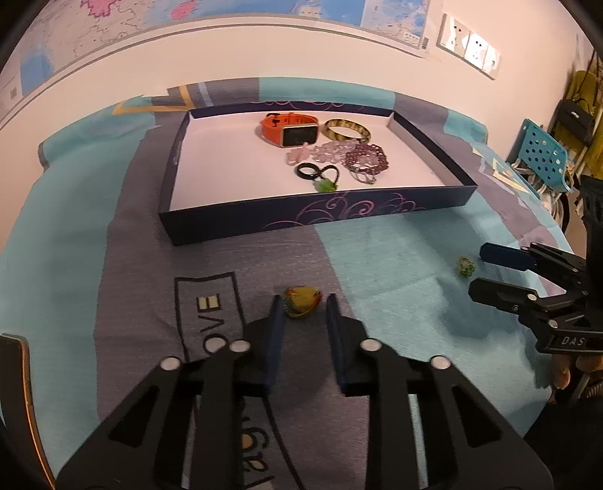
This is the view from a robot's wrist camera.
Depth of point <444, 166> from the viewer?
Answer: approximately 23.9 cm
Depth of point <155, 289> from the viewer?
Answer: approximately 12.2 cm
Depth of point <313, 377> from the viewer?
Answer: approximately 10.7 cm
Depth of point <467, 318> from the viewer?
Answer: approximately 13.6 cm
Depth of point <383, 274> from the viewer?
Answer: approximately 15.3 cm
